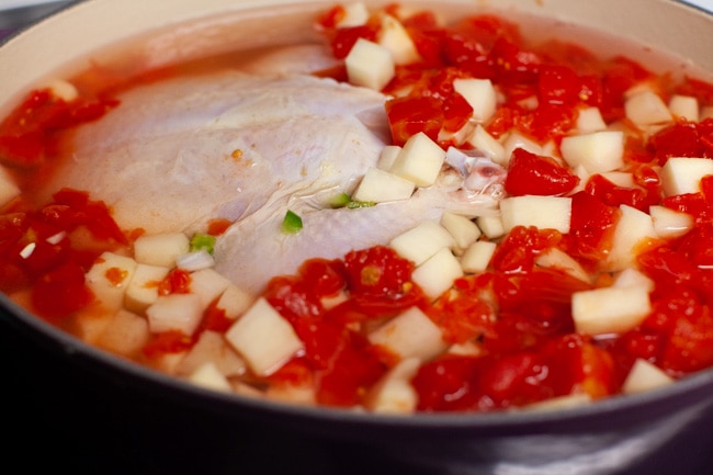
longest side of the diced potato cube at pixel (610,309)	2 cm
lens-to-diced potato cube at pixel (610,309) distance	28 cm
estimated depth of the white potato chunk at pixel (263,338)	28 cm
